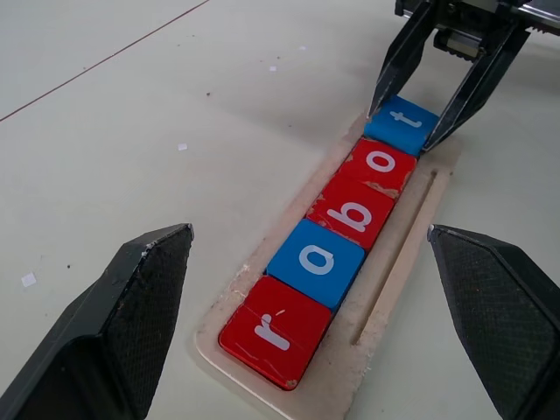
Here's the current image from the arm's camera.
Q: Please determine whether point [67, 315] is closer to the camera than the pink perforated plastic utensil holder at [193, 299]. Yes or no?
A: This photo doesn't show any pink perforated plastic utensil holder.
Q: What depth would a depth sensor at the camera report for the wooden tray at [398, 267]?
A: 0.149 meters or so.
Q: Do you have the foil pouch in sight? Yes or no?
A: No
